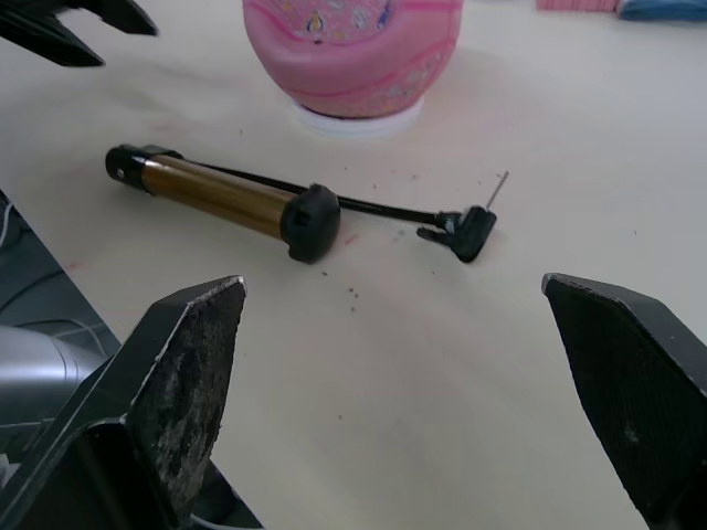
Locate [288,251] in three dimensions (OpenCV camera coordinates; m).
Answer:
(-0.041, -0.007, 0.269)

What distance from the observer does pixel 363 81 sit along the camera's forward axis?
30.8cm

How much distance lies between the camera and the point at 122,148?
30.9 centimetres

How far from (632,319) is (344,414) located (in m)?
0.145

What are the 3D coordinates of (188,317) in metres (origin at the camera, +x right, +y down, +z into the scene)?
(-0.028, 0.009, 0.071)

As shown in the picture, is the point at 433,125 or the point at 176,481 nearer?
the point at 176,481

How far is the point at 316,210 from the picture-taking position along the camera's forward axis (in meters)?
0.247

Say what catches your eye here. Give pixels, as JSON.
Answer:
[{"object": "needle", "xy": [497, 189]}]

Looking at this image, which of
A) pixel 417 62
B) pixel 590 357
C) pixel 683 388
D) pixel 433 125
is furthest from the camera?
pixel 433 125

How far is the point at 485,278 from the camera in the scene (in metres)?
0.243

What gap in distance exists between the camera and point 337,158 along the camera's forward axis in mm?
343

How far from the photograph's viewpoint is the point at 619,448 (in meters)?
0.074

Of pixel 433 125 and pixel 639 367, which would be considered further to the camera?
pixel 433 125

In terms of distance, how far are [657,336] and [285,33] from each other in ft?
1.111

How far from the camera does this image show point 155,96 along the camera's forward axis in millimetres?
439

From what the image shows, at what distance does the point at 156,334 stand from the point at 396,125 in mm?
328

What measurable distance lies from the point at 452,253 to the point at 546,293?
15.9 cm

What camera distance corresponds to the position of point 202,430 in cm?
7.4
